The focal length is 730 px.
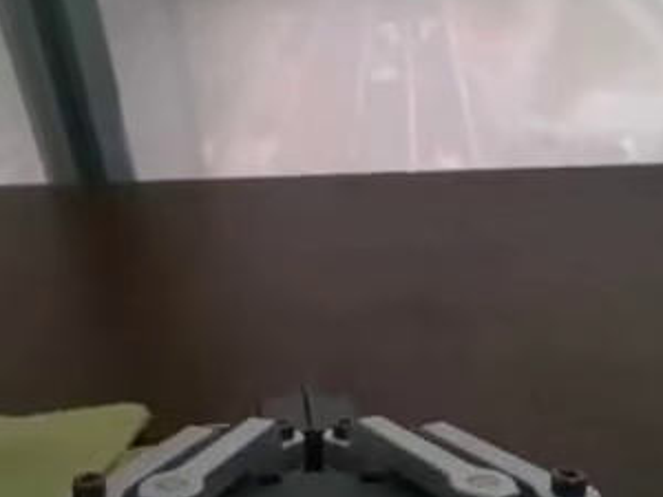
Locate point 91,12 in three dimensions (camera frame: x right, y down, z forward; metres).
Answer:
(-0.236, -0.232, 0.692)

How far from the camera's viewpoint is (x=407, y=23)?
69.7 cm

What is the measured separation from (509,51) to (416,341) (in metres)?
0.412

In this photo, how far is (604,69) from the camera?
2.325ft

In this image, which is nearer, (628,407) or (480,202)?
(628,407)

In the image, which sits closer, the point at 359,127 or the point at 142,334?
the point at 142,334

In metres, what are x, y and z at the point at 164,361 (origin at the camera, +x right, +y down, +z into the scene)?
(-0.092, 0.061, 0.393)

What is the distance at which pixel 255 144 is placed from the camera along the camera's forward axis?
2.533ft

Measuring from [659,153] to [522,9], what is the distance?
202 millimetres

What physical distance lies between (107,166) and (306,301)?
428 millimetres

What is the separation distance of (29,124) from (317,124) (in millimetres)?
311

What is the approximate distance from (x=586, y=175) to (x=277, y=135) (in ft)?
1.128

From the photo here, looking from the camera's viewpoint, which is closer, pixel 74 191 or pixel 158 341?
pixel 158 341

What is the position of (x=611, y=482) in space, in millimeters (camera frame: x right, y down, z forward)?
(114, 96, 311)

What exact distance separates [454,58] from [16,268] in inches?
17.72

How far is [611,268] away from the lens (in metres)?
0.433

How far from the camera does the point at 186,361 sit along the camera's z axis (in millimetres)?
392

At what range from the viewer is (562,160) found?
2.466 feet

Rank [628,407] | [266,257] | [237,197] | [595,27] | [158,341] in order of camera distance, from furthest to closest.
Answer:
[595,27]
[237,197]
[266,257]
[158,341]
[628,407]

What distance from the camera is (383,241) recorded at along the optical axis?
0.473m

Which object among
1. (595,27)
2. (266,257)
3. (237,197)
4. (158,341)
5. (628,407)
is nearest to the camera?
(628,407)

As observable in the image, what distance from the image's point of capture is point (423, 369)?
37.3cm

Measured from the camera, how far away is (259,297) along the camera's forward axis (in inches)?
17.08
